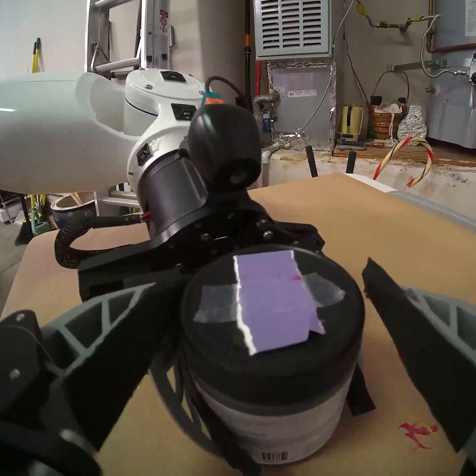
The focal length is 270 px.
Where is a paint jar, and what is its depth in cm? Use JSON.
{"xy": [278, 397], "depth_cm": 7.7}
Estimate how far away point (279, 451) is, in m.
0.094
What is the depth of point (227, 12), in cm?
140.7
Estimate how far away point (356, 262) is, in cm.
24.9
